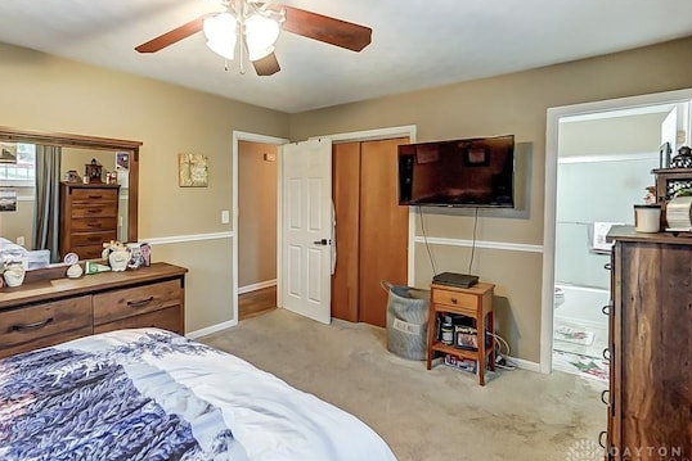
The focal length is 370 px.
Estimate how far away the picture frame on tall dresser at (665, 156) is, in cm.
203.7
